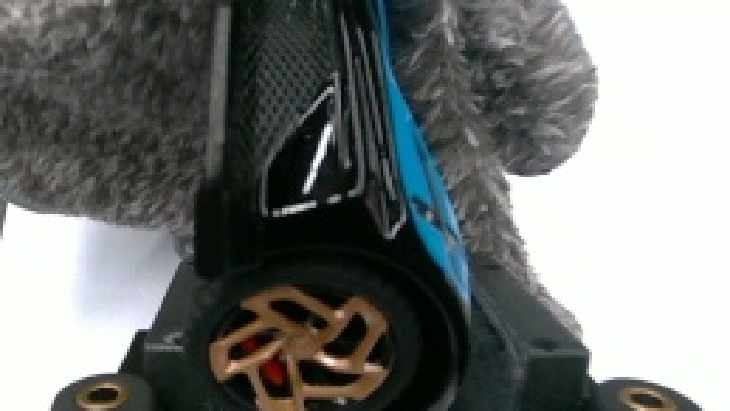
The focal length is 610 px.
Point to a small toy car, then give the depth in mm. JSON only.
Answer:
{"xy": [319, 336], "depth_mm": 70}

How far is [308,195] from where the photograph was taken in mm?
68

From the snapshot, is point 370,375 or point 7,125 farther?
point 7,125

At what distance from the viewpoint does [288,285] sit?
68 mm

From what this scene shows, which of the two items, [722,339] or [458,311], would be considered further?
[722,339]

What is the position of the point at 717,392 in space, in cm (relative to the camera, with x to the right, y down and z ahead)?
(10.9, 5.9, 20.4)

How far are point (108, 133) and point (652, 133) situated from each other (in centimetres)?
23.5

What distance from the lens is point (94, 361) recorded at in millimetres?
180

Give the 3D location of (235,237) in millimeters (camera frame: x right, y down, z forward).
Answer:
(-14, 3, 64)

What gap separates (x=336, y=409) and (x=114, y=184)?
0.08 meters

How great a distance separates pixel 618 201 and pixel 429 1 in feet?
0.62

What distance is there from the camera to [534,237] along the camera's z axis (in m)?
0.24

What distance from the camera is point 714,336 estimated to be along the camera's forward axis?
21.8cm

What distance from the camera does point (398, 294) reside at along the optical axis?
0.231ft

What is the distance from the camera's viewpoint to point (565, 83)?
0.381 feet

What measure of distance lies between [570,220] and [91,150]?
0.18 metres

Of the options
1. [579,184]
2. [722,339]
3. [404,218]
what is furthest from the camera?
[579,184]

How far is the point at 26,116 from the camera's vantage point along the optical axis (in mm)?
121
